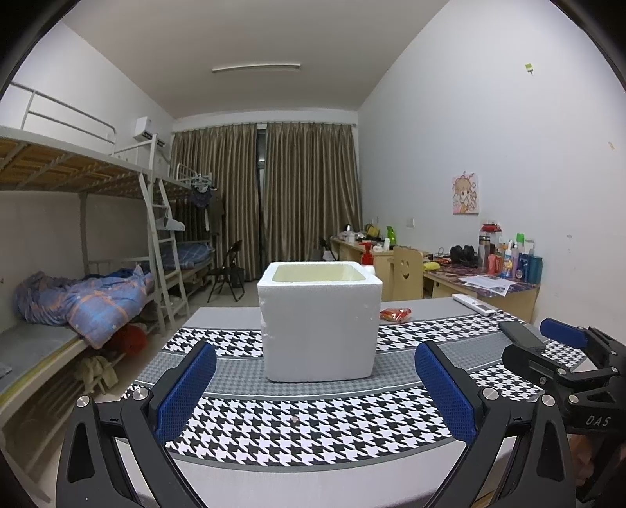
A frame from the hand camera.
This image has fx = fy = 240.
Input: Find the depth of the white foam box at <319, 324>. Roughly is fine.
Output: 32 centimetres
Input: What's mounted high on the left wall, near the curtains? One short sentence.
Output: It's a white air conditioner.
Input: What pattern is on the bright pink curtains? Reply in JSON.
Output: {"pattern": "vertical folds or stripes", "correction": "the curtains are brown, not bright pink"}
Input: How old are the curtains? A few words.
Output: Can't tell from a photo.
Input: How far apart, point to point, are the houndstooth table cover at <313, 426> and the white foam box at <319, 324>? Roughly is fine.
Output: 14 centimetres
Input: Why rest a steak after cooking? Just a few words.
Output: To keep its juices in.
Input: camera to point <199, 352> distance pls
Roughly is fine.
Output: 9 centimetres
